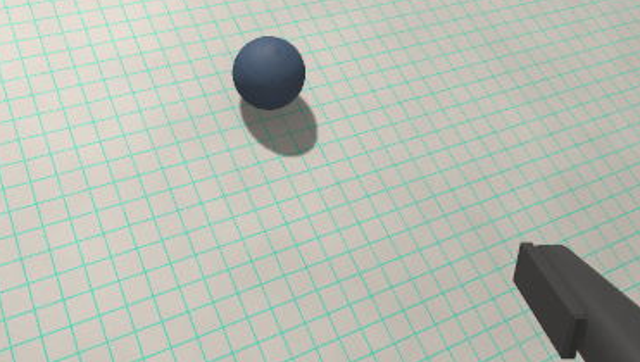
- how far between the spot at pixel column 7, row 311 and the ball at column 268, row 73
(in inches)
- 4.4 in
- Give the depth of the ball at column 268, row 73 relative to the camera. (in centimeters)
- 20.8 cm
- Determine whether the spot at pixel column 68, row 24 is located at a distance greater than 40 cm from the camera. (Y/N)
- N
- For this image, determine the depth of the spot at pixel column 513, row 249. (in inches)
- 9.1 in
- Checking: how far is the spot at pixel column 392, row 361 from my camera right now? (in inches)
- 7.8 in
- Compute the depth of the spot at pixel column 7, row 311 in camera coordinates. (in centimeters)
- 17.4 cm
